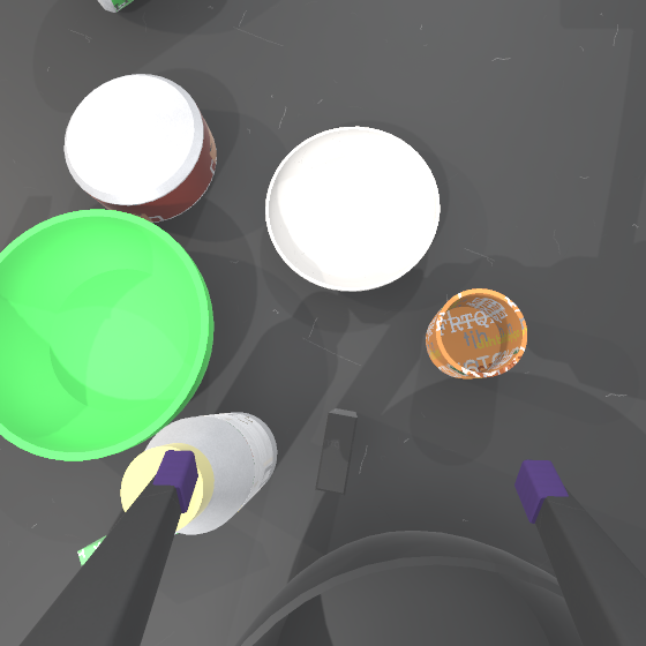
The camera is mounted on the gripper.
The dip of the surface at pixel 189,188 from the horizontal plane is 90 deg.
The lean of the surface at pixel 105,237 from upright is 28 deg.
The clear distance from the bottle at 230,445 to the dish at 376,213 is 84mm.
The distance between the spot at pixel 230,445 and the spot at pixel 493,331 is 162mm.
